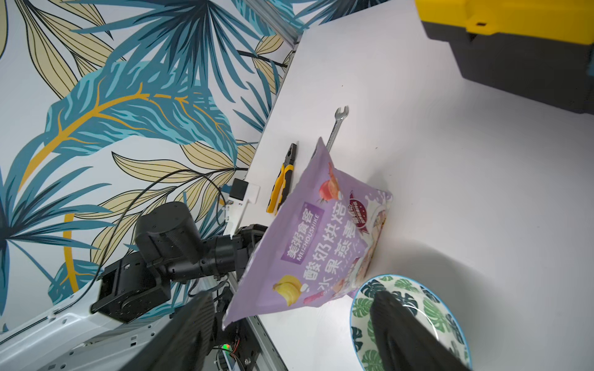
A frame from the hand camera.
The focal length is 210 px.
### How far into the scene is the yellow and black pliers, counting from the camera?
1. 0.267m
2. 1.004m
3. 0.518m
3

